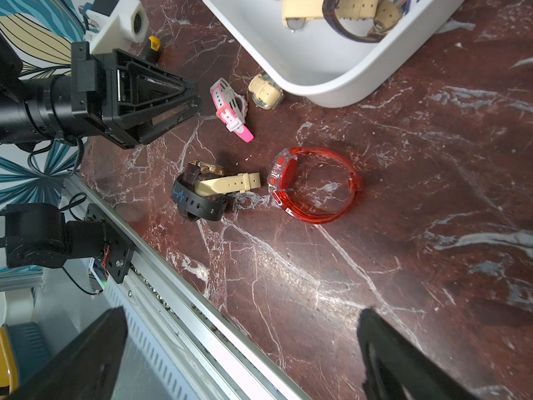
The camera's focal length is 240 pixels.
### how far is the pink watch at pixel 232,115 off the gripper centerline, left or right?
Left: 7 millimeters.

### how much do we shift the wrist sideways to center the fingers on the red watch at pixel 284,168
Right: 41 millimeters.

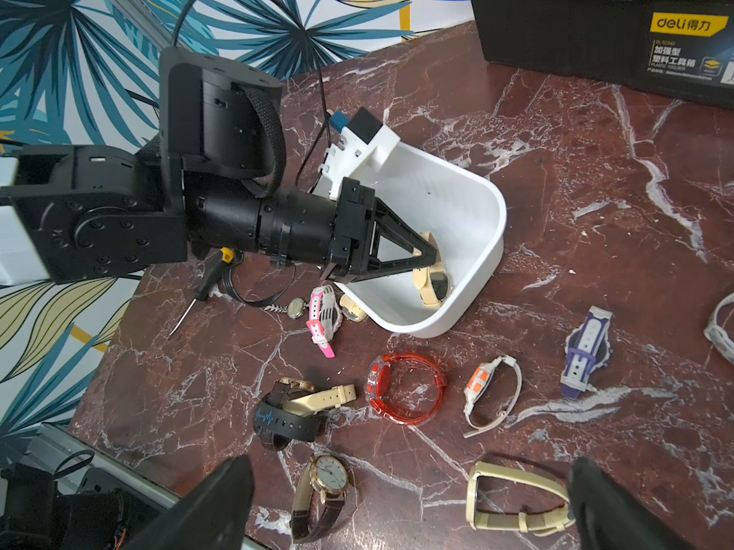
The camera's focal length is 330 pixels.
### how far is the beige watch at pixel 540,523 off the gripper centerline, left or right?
Right: 103 millimeters.

